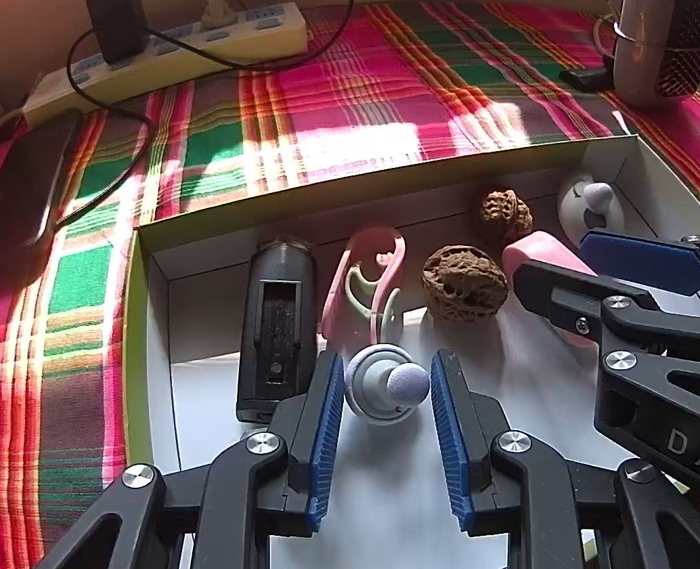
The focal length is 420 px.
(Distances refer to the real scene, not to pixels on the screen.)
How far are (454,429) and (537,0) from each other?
536mm

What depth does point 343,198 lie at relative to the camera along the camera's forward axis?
0.160 m

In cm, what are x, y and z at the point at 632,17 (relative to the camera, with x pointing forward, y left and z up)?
(20.2, -19.9, 18.9)

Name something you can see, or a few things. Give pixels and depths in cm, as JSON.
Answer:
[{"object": "grey knob", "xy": [386, 384], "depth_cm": 12.2}]

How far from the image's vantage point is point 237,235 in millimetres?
160

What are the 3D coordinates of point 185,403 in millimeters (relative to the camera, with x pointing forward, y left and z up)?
(141, 61, -44)

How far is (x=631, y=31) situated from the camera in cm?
21.0

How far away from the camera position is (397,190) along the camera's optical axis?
16.3 centimetres

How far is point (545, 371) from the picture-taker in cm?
14.3

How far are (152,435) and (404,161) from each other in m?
0.172

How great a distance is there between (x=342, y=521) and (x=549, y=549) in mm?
82

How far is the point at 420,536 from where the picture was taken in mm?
114

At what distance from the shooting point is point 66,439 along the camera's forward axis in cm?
13.3

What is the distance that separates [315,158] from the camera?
214mm

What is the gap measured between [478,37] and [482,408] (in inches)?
13.74

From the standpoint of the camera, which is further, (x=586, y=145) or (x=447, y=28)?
(x=447, y=28)

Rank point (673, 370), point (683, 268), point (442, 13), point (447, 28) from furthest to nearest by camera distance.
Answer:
point (442, 13) → point (447, 28) → point (683, 268) → point (673, 370)
